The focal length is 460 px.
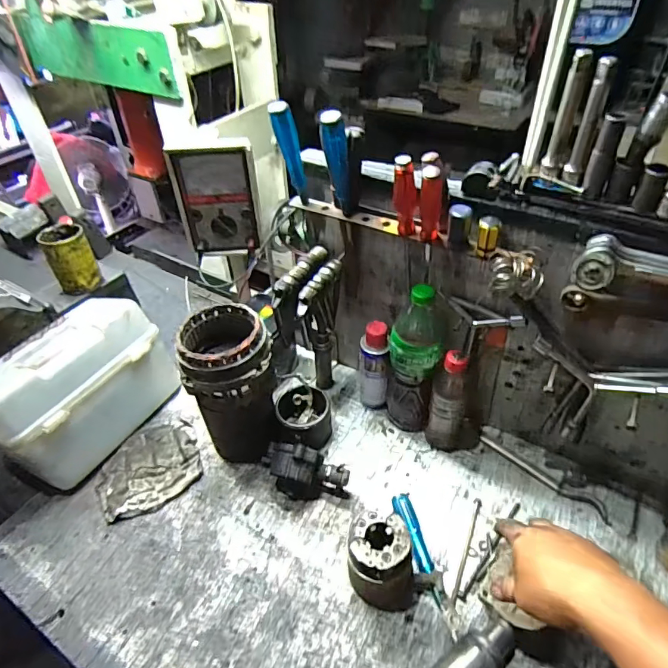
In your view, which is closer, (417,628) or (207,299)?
(417,628)

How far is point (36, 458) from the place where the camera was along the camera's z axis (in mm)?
657

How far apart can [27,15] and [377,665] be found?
1415 millimetres

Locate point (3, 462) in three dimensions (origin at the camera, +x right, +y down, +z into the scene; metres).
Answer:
(-0.581, 0.226, 0.812)

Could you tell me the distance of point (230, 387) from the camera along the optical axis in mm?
618

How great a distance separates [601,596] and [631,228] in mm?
340

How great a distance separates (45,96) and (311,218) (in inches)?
48.61

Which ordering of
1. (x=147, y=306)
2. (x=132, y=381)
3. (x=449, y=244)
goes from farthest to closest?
(x=147, y=306)
(x=132, y=381)
(x=449, y=244)

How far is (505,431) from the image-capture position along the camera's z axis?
769mm

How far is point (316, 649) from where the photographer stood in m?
0.55

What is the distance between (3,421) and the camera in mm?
615

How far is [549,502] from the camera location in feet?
2.22

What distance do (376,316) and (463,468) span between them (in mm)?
274

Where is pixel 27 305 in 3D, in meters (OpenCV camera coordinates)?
(-0.531, -0.050, 0.802)

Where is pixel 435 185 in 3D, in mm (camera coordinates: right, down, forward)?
(112, -163, 506)

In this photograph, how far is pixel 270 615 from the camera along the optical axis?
1.915ft

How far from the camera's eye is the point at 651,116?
40.2 centimetres

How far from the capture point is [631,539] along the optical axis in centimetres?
63.1

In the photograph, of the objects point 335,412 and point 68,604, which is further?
point 335,412

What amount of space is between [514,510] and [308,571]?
1.004 ft

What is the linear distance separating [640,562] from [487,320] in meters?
0.38

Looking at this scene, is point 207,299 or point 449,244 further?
point 207,299

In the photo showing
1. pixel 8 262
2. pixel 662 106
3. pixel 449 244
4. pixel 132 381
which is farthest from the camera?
pixel 8 262
